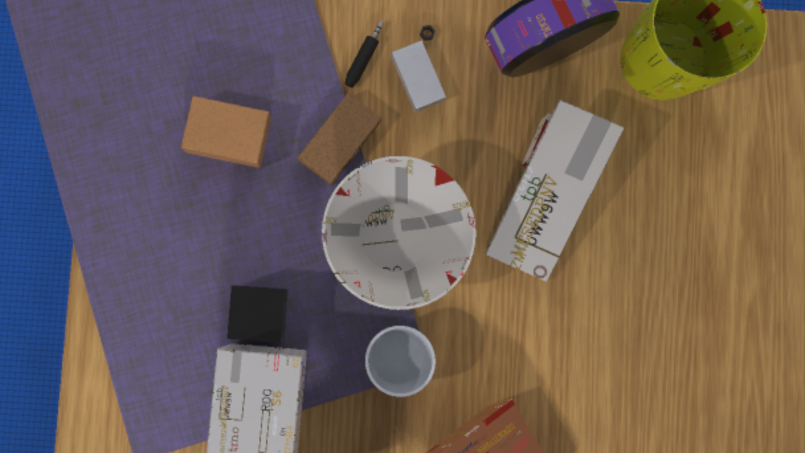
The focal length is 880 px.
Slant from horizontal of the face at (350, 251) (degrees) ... 59
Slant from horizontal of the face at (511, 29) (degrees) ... 52
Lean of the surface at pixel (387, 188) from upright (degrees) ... 31
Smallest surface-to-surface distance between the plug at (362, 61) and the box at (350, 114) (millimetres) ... 7
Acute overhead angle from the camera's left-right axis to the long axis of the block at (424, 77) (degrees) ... 67
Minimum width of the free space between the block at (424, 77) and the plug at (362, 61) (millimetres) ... 12
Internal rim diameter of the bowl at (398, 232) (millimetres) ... 96
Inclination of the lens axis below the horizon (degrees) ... 84
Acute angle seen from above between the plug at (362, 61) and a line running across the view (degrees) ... 63
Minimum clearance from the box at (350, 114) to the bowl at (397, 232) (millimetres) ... 23
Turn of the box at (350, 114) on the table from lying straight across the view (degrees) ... 53
